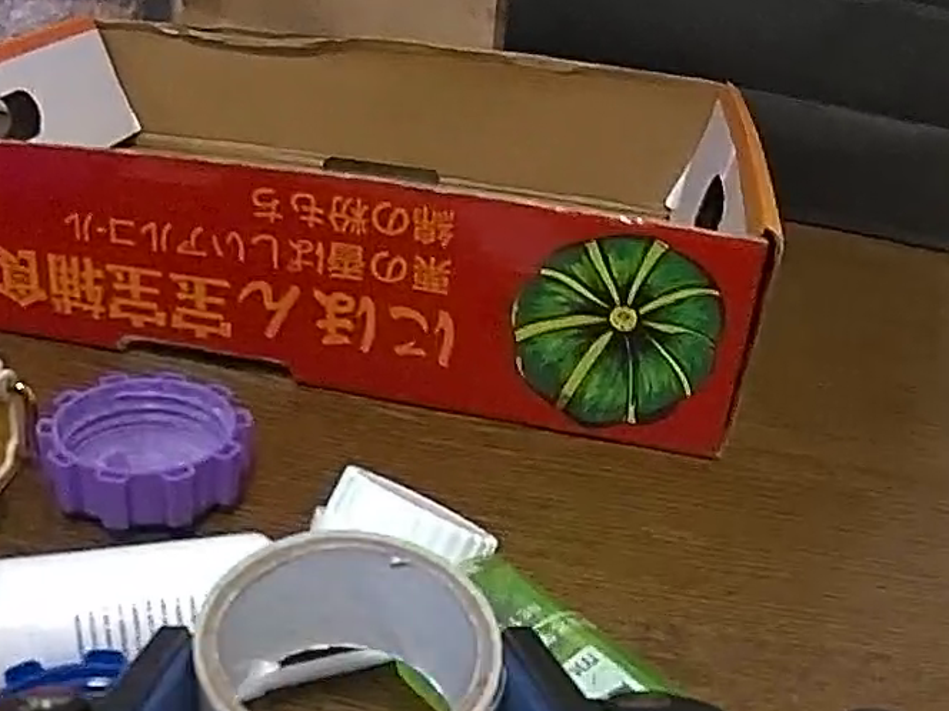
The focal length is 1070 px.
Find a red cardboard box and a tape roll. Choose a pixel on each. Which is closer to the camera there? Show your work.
Red cardboard box: pixel (546, 243), depth ≈ 28.2 cm
Tape roll: pixel (325, 584), depth ≈ 14.9 cm
Comparison: 14.9 < 28.2
Closer to the camera: tape roll
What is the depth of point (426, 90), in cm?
49.8
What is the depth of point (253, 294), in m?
0.316
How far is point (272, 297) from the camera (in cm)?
31.5
